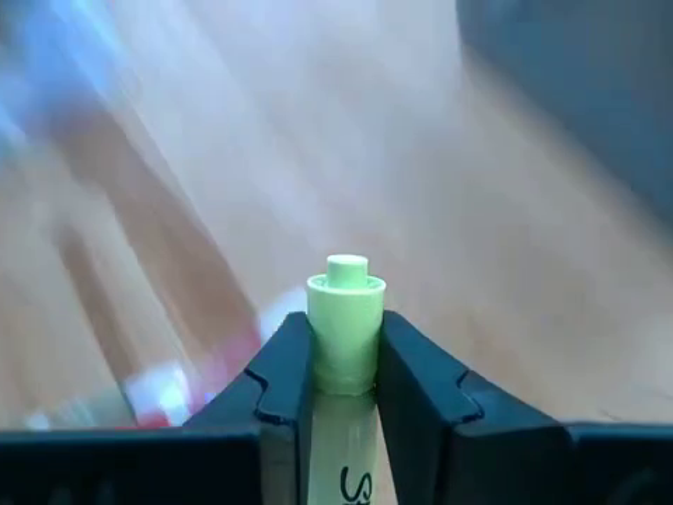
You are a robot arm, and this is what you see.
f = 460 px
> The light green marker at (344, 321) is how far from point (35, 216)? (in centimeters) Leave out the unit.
26.2
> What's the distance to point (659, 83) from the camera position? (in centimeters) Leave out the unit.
21.5
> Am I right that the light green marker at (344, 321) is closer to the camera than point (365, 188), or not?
Yep
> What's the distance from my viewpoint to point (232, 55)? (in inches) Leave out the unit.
10.6
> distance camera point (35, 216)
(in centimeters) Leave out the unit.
27.0
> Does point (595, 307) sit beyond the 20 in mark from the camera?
Nope
